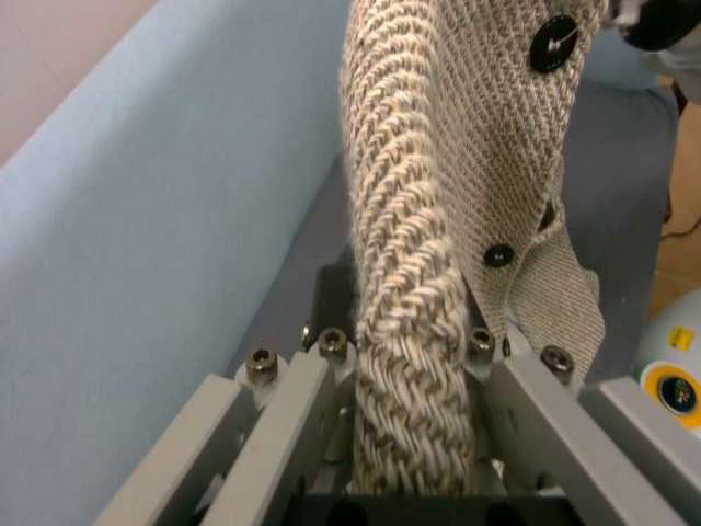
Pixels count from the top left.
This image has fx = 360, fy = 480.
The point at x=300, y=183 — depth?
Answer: The point at x=300, y=183 sits about 30.4 in away.
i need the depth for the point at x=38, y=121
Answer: 19.3 in from the camera.
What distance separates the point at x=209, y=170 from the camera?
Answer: Roughly 22.5 in.
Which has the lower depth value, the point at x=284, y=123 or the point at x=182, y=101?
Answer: The point at x=182, y=101, it seems.
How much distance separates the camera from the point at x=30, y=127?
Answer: Approximately 19.0 in.
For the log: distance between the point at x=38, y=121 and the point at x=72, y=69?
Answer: Close to 2.9 in.
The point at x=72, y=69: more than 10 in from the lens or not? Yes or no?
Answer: Yes.
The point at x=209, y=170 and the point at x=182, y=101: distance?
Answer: The distance is about 3.4 in.
